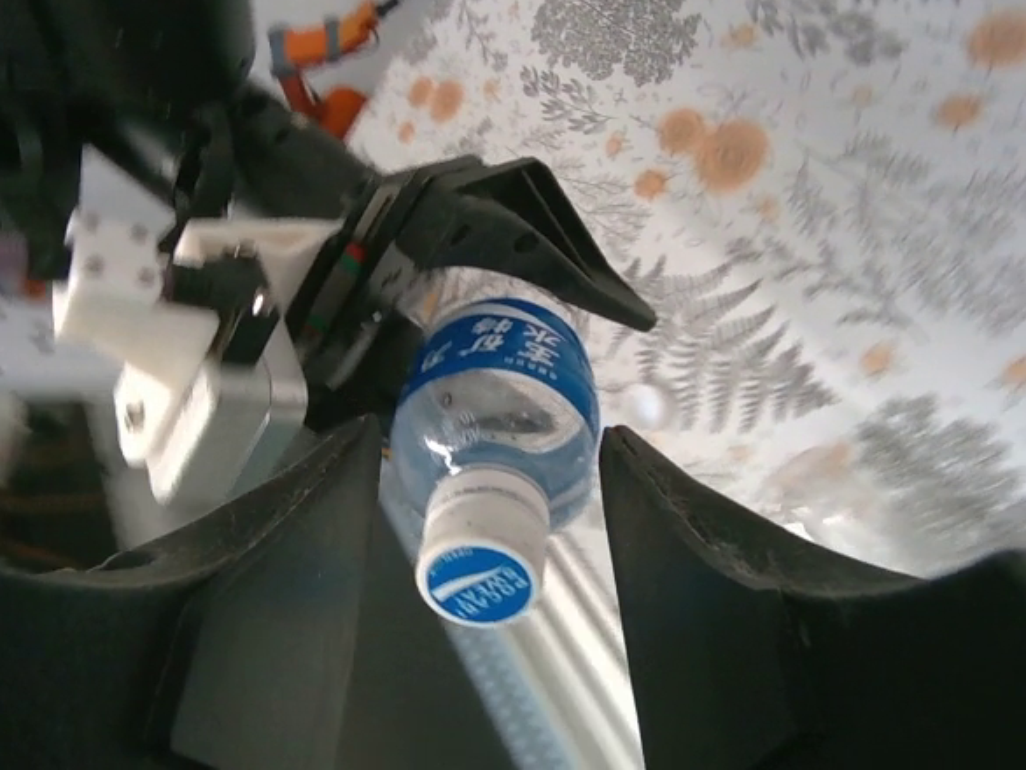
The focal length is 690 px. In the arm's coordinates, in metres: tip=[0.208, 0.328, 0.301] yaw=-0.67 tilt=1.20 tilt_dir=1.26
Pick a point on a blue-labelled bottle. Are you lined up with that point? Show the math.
Blue-labelled bottle: at (496, 427)
Going straight down, the gripper lands at: (860, 461)
Gap right in the picture ≈ -0.017 m
Gap up in the picture ≈ 0.004 m
Picture right, in the arm's axes = (cos(yaw), sin(yaw)) = (cos(-0.67), sin(-0.67)) = (0.784, -0.621)
Picture up, in the arm's axes = (-sin(yaw), cos(yaw)) = (0.621, 0.784)
Move = gap right × picture right + gap up × picture up = -0.017 × (0.784, -0.621) + 0.004 × (0.621, 0.784) = (-0.011, 0.014) m
Target = tip + move = (0.208, 0.328) + (-0.011, 0.014) = (0.197, 0.342) m
Length of the move = √((-0.011)² + 0.014²) = 0.018 m
Lined up (within 0.02 m)? 0.018 < 0.02, so yes
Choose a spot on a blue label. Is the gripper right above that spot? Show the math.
Blue label: at (477, 585)
Going straight down, the gripper lands at: (860, 461)
Gap right in the picture ≈ -0.012 m
Gap up in the picture ≈ -0.034 m
Picture right, in the arm's axes = (cos(yaw), sin(yaw)) = (cos(-0.67), sin(-0.67)) = (0.784, -0.621)
Picture up, in the arm's axes = (-sin(yaw), cos(yaw)) = (0.621, 0.784)
Move = gap right × picture right + gap up × picture up = -0.012 × (0.784, -0.621) + (-0.034) × (0.621, 0.784) = (-0.031, -0.019) m
Target = tip + move = (0.208, 0.328) + (-0.031, -0.019) = (0.177, 0.309) m
Length of the move = √((-0.031)² + (-0.019)²) = 0.036 m
Lined up (within 0.02 m)? 0.036 ≥ 0.02, so no
